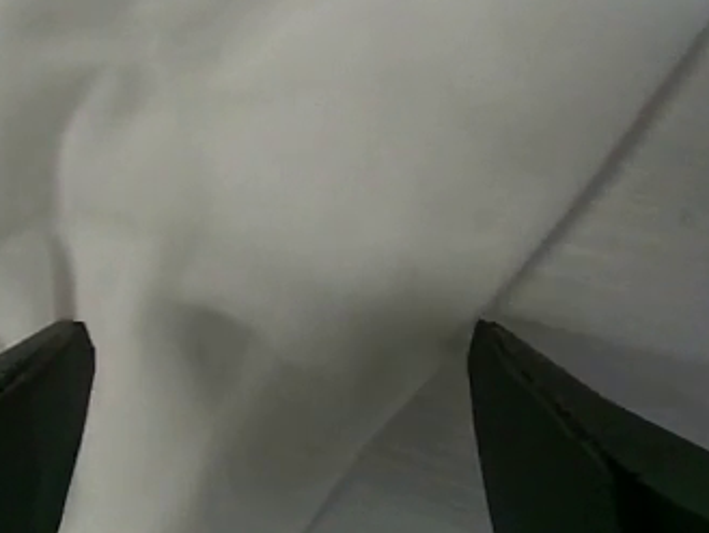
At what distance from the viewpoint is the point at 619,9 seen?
129 millimetres

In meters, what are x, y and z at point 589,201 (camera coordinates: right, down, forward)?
(0.038, -0.011, 0.139)

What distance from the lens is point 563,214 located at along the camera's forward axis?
0.142 meters

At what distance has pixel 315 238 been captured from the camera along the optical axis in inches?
6.26

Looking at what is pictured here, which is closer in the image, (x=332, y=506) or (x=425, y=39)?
(x=425, y=39)

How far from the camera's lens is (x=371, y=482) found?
17.3 cm

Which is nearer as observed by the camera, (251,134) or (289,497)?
(251,134)

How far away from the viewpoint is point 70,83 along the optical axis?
0.169 m

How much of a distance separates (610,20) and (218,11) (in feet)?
0.225

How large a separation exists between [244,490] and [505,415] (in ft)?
0.259

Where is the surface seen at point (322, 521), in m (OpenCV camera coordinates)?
(-0.007, 0.054, 0.181)

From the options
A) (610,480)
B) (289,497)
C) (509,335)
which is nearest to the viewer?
(610,480)

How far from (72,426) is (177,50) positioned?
7.1 cm

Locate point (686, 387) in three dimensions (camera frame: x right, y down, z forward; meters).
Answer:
(0.055, 0.020, 0.143)

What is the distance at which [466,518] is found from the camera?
0.167 metres

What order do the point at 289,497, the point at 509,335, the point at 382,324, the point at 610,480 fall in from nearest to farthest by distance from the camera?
1. the point at 610,480
2. the point at 509,335
3. the point at 382,324
4. the point at 289,497

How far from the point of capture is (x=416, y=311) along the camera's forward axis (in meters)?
0.157

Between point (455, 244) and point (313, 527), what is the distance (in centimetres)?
7.3

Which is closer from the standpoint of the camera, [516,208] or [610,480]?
[610,480]

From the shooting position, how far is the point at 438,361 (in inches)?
6.23

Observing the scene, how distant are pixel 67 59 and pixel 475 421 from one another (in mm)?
107

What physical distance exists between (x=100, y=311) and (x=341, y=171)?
68mm

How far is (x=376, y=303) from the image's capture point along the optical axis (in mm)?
159
